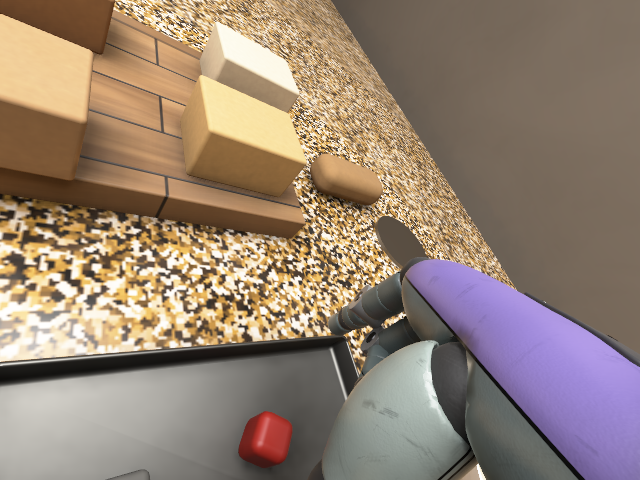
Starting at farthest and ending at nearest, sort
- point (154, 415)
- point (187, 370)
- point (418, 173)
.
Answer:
point (418, 173) → point (187, 370) → point (154, 415)

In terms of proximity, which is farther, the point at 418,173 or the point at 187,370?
the point at 418,173

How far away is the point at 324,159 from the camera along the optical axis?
413 mm

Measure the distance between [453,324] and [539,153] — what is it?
846 mm

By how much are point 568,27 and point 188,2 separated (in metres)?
0.798

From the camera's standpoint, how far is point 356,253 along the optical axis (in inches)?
15.75

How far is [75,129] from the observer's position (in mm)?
177

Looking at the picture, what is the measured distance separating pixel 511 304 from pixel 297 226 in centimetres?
25.8

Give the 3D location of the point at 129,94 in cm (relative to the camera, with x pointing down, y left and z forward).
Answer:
(-12.2, 16.0, 28.0)

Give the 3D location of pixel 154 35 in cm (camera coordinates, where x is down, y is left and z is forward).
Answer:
(-21.7, 17.6, 35.4)

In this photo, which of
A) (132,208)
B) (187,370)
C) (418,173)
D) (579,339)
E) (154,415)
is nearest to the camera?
(579,339)

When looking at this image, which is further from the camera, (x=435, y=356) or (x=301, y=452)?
(x=301, y=452)

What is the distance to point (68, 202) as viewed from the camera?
222 mm

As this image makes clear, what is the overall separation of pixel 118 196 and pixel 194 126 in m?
0.079

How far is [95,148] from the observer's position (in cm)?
22.9

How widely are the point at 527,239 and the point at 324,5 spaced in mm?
1017

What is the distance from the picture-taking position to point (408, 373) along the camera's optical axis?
0.077 m

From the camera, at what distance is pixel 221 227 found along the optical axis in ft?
0.958

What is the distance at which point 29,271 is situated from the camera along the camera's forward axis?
0.622ft

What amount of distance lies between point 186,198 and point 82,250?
75 mm

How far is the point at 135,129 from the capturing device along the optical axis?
0.858ft

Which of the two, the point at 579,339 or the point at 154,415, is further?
the point at 154,415

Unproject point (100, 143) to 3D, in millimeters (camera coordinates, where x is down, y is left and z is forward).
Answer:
(-68, 154, 234)
